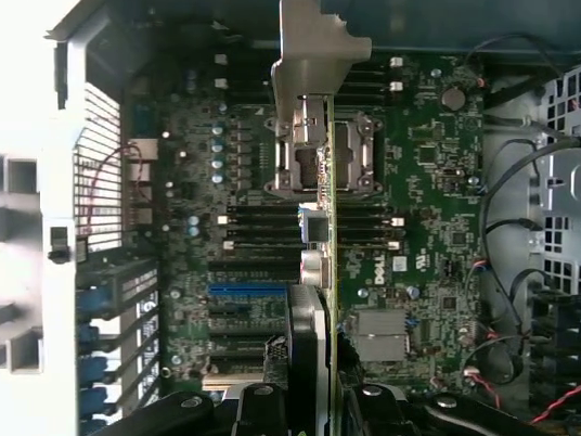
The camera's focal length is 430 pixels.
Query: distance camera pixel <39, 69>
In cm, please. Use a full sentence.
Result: From the viewpoint of this photo, pixel <39, 69> is 38.6 cm away.
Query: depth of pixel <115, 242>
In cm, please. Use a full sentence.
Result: From where the picture was taken, pixel <115, 242> is about 32.2 cm away.
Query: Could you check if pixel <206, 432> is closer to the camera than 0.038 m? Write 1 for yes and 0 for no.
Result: 0
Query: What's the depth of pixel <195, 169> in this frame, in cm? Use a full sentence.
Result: Seen from the camera, pixel <195, 169> lies at a depth of 37.1 cm.
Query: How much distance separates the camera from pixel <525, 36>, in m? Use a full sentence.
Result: Looking through the camera, pixel <525, 36> is about 0.339 m away.
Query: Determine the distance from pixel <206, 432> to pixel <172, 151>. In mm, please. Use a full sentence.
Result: Measured in 3D, the distance from pixel <206, 432> to pixel <172, 151> is 306 mm.
